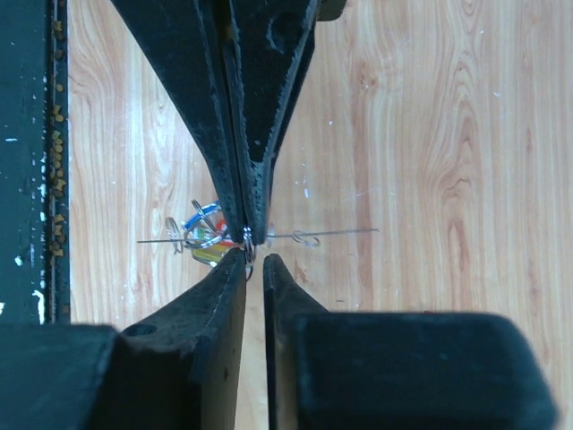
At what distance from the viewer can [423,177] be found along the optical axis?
377mm

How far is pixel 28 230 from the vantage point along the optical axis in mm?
320

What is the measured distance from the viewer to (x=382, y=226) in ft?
1.214

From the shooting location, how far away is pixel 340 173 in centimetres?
36.4

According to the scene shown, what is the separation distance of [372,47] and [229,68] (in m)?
0.322

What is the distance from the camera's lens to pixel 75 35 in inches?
12.95

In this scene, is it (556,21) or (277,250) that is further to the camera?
(556,21)

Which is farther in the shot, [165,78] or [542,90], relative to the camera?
[542,90]

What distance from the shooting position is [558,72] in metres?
0.402

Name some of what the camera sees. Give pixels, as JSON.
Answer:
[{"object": "keys", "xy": [200, 235]}, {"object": "small wire ring", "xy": [249, 242]}]

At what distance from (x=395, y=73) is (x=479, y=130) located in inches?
4.02

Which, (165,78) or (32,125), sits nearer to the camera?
(165,78)

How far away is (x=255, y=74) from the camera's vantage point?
9.0 cm

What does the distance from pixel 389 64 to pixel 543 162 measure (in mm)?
186

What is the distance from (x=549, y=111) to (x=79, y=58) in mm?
458

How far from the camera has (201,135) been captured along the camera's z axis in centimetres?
10.3

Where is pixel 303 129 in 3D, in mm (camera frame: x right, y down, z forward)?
(15, -80, 359)

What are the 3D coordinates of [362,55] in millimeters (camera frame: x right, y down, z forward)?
(72, -152, 370)
